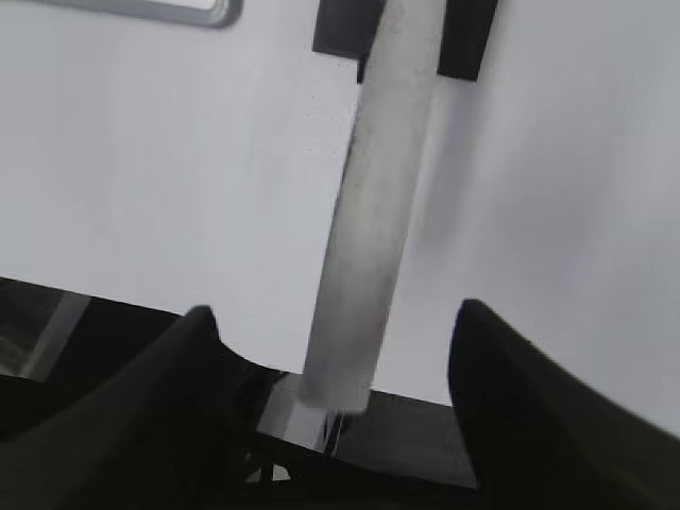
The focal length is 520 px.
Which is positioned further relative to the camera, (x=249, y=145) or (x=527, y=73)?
(x=249, y=145)

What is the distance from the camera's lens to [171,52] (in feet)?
0.831

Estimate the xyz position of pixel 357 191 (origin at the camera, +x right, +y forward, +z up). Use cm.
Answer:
(0.4, 12.1, 1.0)

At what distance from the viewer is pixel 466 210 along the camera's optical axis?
267mm

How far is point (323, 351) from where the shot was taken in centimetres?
13.1

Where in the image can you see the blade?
[372, 235]

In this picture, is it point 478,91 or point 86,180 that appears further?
point 86,180

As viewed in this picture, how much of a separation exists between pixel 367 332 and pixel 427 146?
0.488 ft

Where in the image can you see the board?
(202, 12)

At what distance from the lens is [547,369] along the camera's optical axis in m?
0.088

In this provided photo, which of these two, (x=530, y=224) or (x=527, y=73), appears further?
(x=530, y=224)

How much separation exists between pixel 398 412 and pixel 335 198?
0.960m

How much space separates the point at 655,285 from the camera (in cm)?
27.2

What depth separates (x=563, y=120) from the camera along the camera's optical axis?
0.810ft

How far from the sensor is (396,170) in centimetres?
12.0

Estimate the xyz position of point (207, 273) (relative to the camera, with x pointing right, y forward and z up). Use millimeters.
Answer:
(-76, 294, -21)

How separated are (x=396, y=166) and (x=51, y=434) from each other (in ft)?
0.271

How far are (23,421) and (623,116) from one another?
1.596 feet

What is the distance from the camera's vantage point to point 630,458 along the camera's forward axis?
0.066 metres
